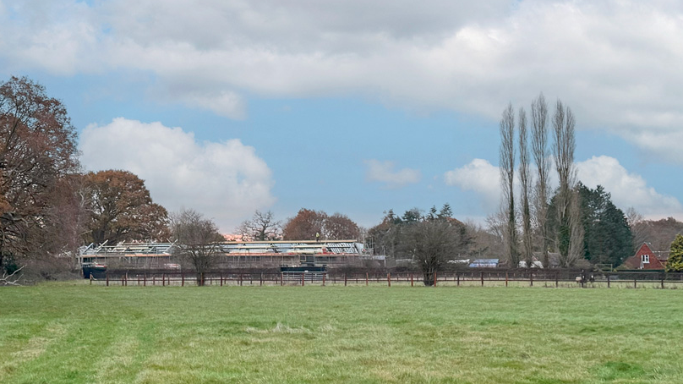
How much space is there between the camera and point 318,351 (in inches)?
616

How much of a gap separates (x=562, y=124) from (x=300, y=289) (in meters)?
37.8

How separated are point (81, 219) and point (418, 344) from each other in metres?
58.0

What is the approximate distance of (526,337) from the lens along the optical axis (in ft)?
62.2

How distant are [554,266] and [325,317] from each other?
5487 cm

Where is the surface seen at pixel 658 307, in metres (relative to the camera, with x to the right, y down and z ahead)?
(10.55, 3.89, 31.86)

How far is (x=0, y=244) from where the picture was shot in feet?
182

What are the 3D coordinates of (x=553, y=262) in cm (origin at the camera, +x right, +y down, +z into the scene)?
(1735, 586, 7737)

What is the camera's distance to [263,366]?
13.3 meters

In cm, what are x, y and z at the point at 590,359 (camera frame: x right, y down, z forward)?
(387, 264, 1479)

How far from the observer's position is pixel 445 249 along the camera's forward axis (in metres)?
60.0

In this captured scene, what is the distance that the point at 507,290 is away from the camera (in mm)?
48470

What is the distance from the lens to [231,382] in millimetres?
11611

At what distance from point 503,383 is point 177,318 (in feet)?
46.9

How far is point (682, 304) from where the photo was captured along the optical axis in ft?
113

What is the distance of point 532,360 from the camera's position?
14.4m

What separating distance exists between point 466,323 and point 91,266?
5664 cm
